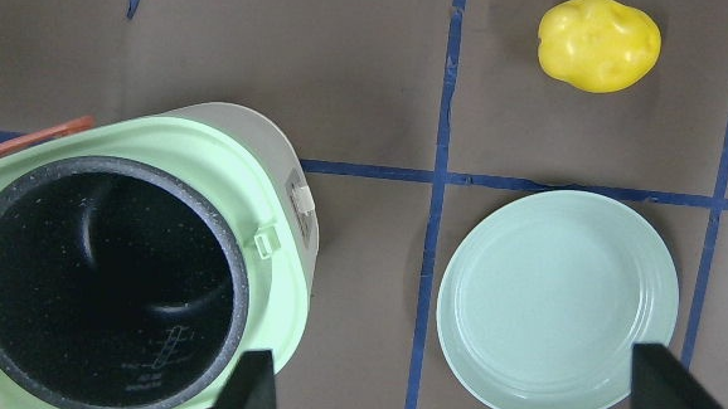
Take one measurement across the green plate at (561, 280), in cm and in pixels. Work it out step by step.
Physical size: about 20.1 cm
Opposite edges: (481, 400), (629, 208)
Size in the image = sqrt((629 - 481)^2 + (400 - 208)^2) = 242 px
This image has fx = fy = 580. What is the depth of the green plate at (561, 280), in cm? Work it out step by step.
Depth = focal length * physical size / size in the image = 580 * 20.1 / 242 = 48.2 cm
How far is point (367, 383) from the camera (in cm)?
50.0
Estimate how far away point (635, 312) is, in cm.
49.5
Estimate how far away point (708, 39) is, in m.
0.469
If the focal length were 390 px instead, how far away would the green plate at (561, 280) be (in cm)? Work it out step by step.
Depth = focal length * physical size / size in the image = 390 * 20.1 / 242 = 32.4 cm
